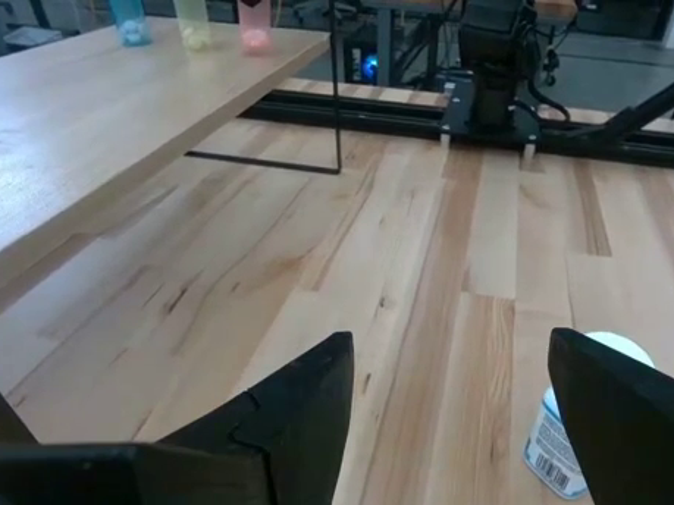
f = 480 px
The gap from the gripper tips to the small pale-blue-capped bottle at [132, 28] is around 41.4 centimeters.
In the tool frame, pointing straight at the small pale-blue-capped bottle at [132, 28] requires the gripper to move up.
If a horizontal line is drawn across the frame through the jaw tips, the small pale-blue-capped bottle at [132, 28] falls above it.
